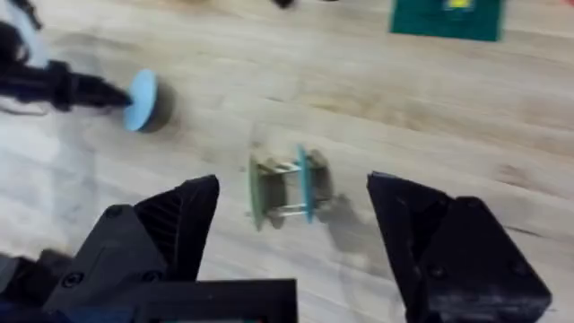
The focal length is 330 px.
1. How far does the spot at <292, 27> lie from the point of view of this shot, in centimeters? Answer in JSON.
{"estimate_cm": 57.6}
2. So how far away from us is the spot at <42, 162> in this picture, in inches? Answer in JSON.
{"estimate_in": 25.8}
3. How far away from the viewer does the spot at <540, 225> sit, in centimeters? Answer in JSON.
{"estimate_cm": 44.3}
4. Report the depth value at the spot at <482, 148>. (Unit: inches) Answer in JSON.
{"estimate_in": 18.7}
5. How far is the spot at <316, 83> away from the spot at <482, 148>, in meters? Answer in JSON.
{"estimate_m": 0.270}
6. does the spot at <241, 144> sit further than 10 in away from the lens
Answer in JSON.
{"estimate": true}
